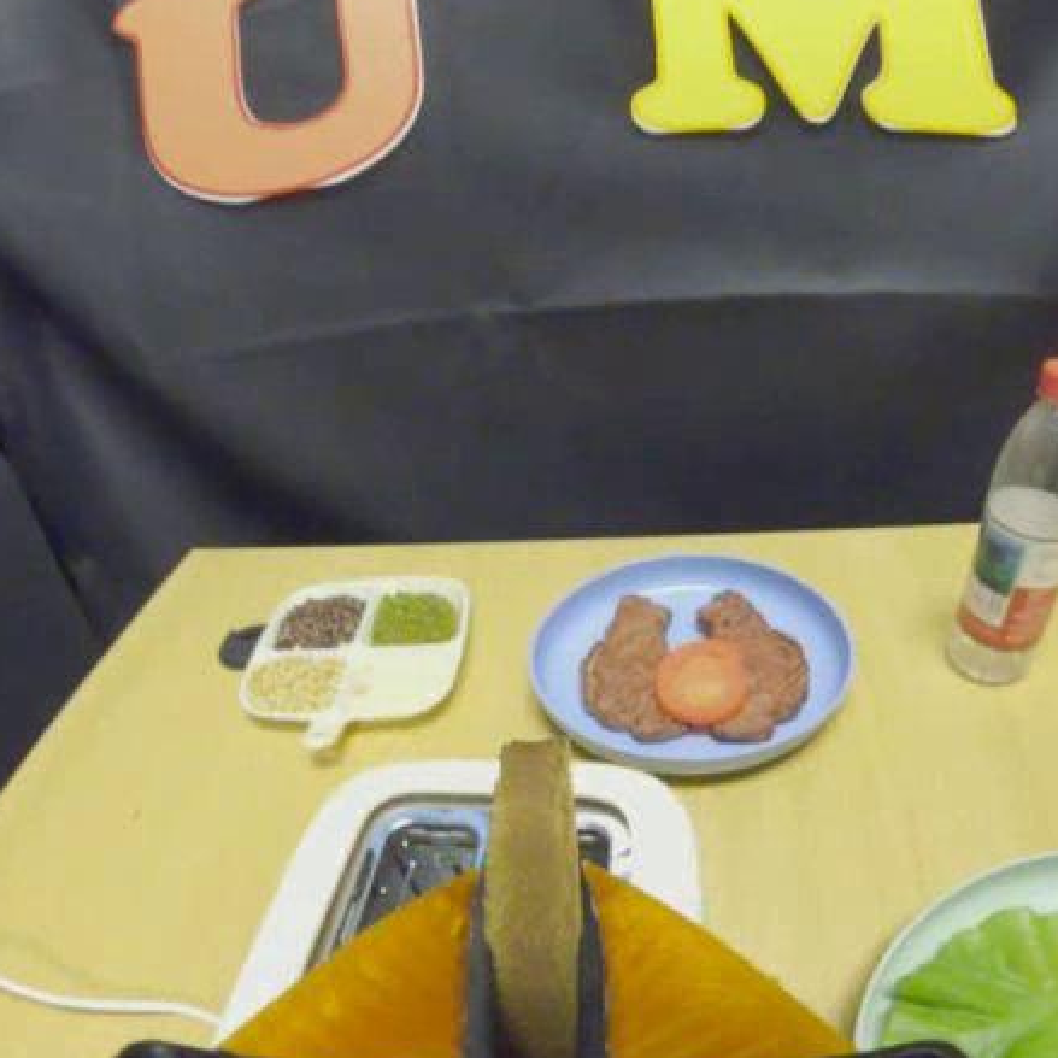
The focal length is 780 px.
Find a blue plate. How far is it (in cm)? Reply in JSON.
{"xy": [683, 584], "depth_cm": 57.0}
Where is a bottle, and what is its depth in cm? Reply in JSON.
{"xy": [1047, 456], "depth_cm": 36.3}
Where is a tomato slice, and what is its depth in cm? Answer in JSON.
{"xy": [704, 680], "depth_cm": 46.0}
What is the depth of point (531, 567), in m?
0.64
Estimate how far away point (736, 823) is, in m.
0.39
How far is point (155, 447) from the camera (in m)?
0.74
